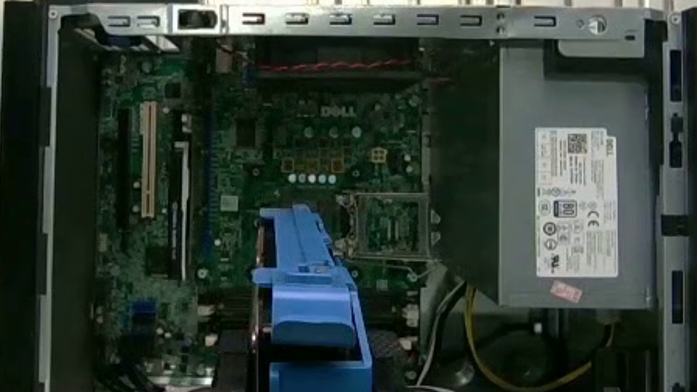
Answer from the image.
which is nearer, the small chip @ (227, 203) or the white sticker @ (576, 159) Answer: the white sticker
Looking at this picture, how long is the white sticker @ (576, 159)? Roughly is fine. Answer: 8 cm
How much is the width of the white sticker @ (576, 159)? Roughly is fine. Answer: 4 cm
